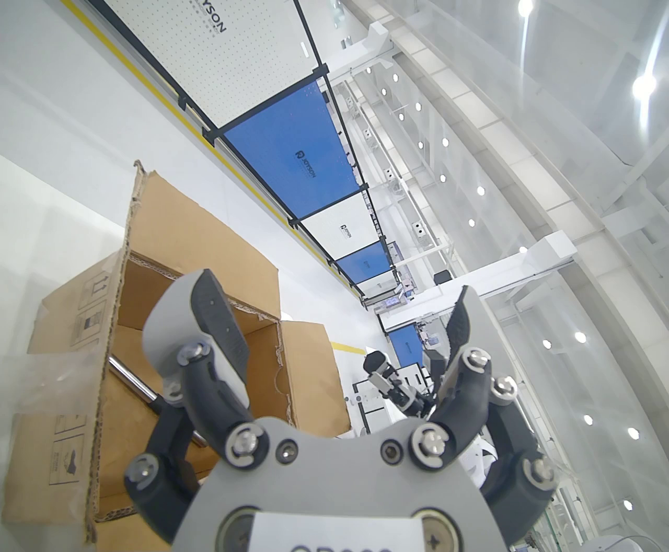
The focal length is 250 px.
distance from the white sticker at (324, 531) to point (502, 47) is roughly 7.07m
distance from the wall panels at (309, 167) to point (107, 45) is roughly 1.77m
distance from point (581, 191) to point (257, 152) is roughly 5.95m
